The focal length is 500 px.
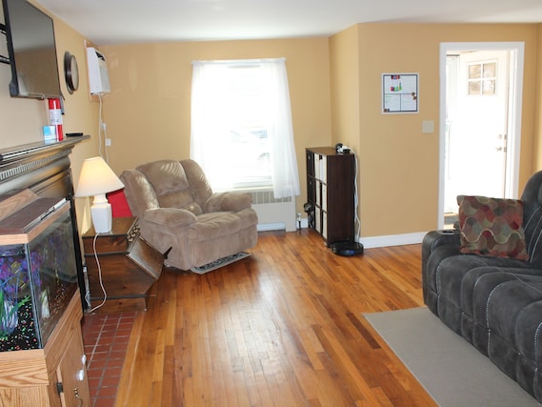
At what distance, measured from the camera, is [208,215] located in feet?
15.9

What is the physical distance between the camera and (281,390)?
8.59ft

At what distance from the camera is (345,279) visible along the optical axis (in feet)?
13.9

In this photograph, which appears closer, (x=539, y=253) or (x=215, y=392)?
(x=215, y=392)

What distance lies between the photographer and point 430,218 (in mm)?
5257

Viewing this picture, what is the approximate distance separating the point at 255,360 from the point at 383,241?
103 inches

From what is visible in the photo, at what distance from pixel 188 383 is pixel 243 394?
33 cm

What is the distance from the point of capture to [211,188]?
5651 millimetres

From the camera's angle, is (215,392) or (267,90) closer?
(215,392)

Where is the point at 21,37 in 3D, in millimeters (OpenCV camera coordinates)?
(-1346, -894, 2680)

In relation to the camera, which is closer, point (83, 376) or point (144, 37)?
point (83, 376)

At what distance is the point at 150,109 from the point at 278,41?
1.63 metres

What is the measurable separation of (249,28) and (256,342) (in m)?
3.05

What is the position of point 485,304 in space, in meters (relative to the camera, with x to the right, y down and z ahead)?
(1.15, 0.54, 2.69)

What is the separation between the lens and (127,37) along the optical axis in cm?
497

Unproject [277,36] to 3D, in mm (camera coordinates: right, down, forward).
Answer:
(73, -1834, 5493)

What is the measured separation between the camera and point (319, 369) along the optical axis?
2809mm

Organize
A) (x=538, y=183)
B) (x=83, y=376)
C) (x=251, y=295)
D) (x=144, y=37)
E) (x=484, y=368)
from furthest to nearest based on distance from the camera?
(x=144, y=37)
(x=251, y=295)
(x=538, y=183)
(x=484, y=368)
(x=83, y=376)

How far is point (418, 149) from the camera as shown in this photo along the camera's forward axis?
5.09m

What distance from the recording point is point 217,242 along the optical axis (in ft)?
15.0

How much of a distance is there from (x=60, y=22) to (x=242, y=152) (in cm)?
245

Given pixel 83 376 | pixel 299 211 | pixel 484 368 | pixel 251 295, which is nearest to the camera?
pixel 83 376

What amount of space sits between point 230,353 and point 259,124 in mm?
3280
